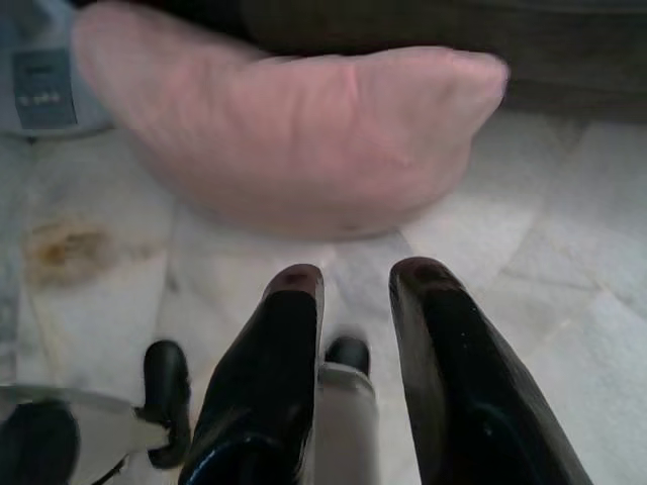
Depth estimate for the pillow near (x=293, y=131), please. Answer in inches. 14.8 inches
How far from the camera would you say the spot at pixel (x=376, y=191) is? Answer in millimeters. 420 millimeters
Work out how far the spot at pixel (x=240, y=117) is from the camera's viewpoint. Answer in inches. 14.8 inches
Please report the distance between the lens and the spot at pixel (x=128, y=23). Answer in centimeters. 36.4 centimeters
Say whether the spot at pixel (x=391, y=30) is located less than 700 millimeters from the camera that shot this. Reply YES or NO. YES
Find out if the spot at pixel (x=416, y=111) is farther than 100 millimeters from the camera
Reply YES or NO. YES
